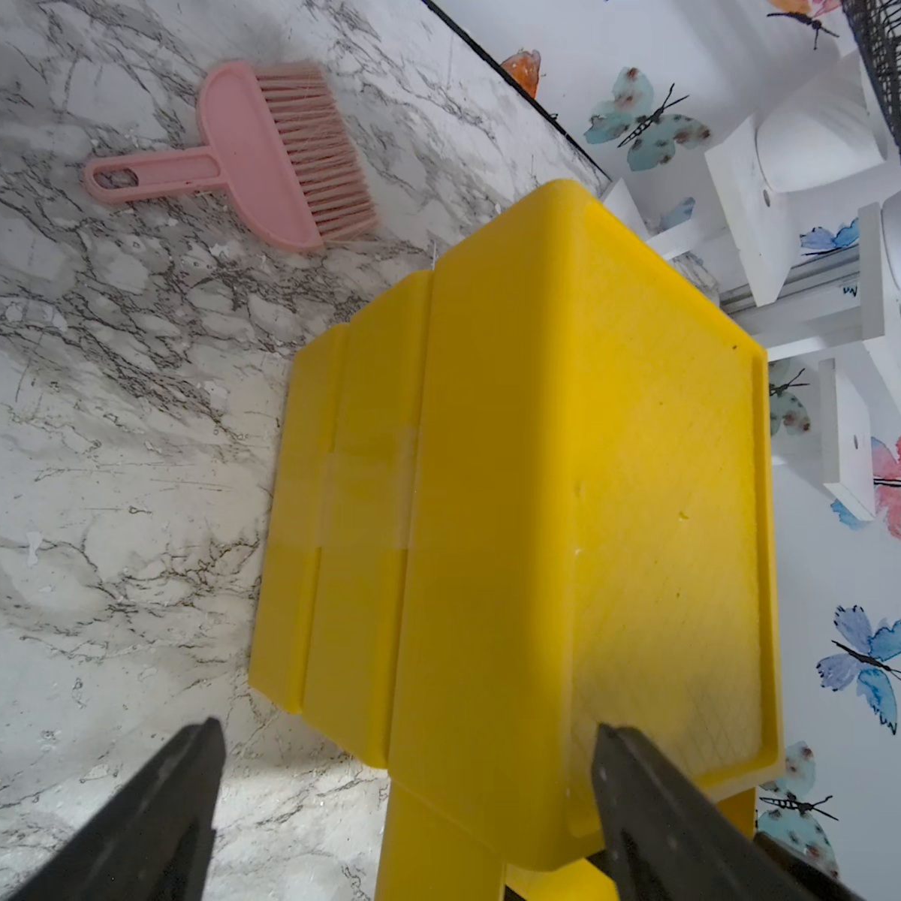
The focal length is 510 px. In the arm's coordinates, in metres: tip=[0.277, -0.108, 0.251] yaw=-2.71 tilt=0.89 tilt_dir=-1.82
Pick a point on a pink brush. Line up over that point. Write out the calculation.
Pink brush: at (281, 158)
Spot straight below the gripper: (141, 623)
Offset right in the picture ≈ 0.058 m
Offset up in the picture ≈ 0.285 m
Picture right, in the arm's axes = (cos(yaw), sin(yaw)) = (cos(-2.71), sin(-2.71)) = (-0.908, -0.418)
Picture up, in the arm's axes = (-sin(yaw), cos(yaw)) = (0.418, -0.908)
Move = offset right × picture right + offset up × picture up = 0.058 × (-0.908, -0.418) + 0.285 × (0.418, -0.908) = (0.066, -0.283) m
New position = tip + move = (0.277, -0.108) + (0.066, -0.283) = (0.343, -0.391) m
Distance to move = √(0.066² + (-0.283)²) = 0.291 m
Lined up to begin with (within 0.02 m)? 0.291 ≥ 0.02, so no
